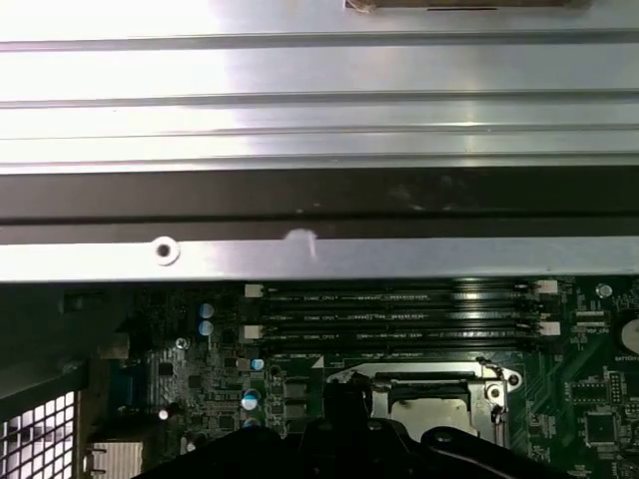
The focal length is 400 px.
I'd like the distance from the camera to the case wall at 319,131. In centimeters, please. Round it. Roughly 24 cm from the viewpoint.
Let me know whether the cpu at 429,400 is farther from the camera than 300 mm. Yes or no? no
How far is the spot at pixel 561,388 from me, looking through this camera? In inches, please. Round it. I'd say 8 in.
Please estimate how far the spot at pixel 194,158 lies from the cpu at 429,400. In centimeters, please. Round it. About 19 cm.
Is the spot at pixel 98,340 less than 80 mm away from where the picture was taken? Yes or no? no
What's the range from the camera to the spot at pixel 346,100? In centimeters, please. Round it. It's about 24 cm away.
